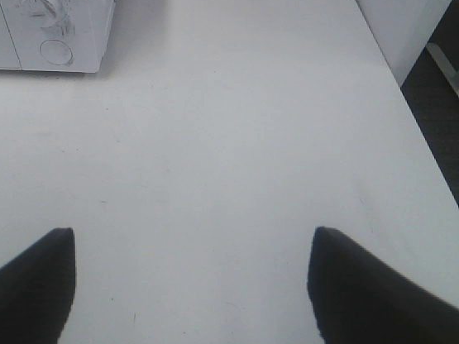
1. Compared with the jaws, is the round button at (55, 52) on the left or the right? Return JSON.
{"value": "left"}
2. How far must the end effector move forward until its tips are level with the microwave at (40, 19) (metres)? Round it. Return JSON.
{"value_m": 0.36}
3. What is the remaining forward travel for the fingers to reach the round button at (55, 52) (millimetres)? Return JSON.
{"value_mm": 399}
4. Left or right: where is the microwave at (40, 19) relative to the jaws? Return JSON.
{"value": "left"}
